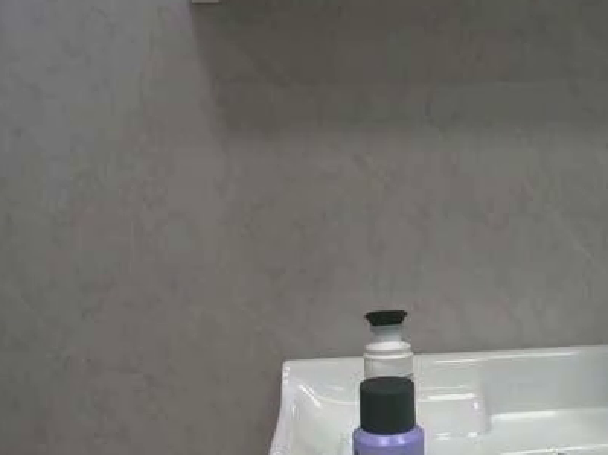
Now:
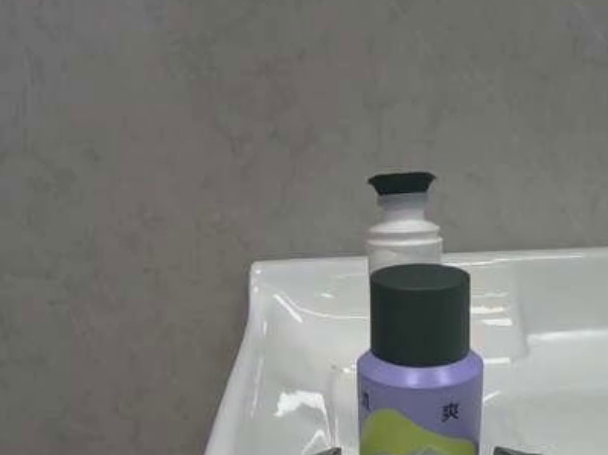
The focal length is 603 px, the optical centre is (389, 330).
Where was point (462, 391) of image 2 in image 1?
[410, 448]
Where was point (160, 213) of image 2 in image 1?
[218, 326]
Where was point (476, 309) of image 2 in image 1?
[450, 397]
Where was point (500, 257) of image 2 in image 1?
[469, 357]
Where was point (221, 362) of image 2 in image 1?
[258, 436]
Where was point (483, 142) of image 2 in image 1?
[455, 272]
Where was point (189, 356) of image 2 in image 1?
[234, 432]
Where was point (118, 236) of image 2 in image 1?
[187, 342]
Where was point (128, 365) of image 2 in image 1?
[188, 438]
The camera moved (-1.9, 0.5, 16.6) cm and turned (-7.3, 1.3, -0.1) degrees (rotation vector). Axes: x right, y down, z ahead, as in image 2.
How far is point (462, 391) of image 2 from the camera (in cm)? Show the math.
In image 1: (410, 448)
Lens distortion: small
Corrected for the turn = (410, 448) rotated by (7.3, -1.3, 0.1) degrees = (396, 370)
Disparity in x = 396 - 462 = -66 px
Pixels from centre = 396 - 389 = 7 px
Depth = (focal length * move right - pixels from centre * move ahead) / disparity = (603 * (-1.9) - 7 * 16.6) / (-66) = (-1145.7 - 116.2) / (-66) = -1261.9 / (-66) = 19.1 cm
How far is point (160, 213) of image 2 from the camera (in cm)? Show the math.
In image 1: (218, 326)
Lens distortion: small
Corrected for the turn = (218, 326) rotated by (7.3, -1.3, 0.1) degrees = (202, 248)
Disparity in x = 202 - 160 = 42 px
Pixels from centre = 202 - 389 = -187 px
Depth = (focal length * move right - pixels from centre * move ahead) / disparity = (603 * (-1.9) - (-187) * 16.6) / 42 = (-1145.7 - (-3104.2)) / 42 = 1958.5 / 42 = 46.6 cm
